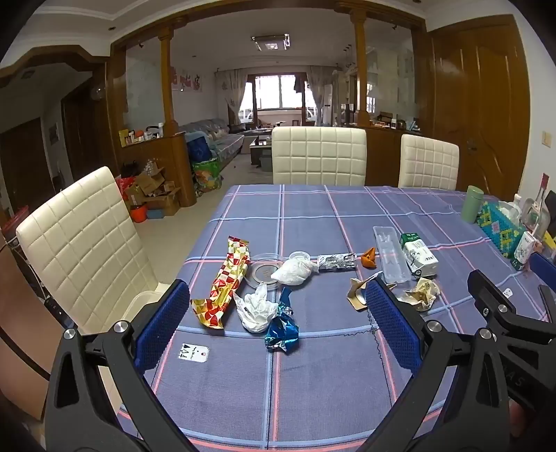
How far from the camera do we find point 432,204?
2.014 ft

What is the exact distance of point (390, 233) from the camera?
47.0 cm

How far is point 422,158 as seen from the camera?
2.704ft

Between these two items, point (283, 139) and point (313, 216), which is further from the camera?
point (283, 139)

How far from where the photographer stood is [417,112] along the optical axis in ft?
5.963

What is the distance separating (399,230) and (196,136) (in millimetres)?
2816

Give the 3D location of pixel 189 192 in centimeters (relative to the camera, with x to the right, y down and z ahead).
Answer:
(-104.9, -36.8, 239.0)

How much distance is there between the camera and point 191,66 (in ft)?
11.256

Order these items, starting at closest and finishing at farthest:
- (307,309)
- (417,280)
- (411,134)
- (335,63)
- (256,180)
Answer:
(307,309), (417,280), (411,134), (256,180), (335,63)

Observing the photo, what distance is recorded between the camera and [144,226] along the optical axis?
2073mm

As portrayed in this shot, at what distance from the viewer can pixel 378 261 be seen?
1.308 ft

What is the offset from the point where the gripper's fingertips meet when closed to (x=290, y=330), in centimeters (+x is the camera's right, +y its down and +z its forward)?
(1.7, 10.2, 12.0)

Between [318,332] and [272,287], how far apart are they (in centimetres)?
11.6

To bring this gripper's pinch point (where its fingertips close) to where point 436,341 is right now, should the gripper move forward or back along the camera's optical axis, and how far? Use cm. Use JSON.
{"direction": "back", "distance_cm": 7.6}

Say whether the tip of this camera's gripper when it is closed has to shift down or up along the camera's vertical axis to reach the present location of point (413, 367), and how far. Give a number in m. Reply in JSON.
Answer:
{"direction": "down", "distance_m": 0.019}

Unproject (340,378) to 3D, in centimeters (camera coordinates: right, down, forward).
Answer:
(7.9, 19.5, 21.1)

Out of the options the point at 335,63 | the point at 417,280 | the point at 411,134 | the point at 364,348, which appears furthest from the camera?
the point at 335,63

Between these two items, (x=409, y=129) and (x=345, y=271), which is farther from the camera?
(x=409, y=129)

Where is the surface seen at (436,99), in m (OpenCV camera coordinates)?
(1.643, -1.282, 1.471)

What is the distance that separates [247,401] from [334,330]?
15.9cm

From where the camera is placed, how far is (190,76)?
3.530 m

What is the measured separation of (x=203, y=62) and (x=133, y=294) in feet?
17.495

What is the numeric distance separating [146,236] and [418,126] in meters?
3.191

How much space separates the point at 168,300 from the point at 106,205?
2.085ft

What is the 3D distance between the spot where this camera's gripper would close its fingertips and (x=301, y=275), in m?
0.230

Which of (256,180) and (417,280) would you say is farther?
(256,180)

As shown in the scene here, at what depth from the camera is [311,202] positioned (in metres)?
0.636
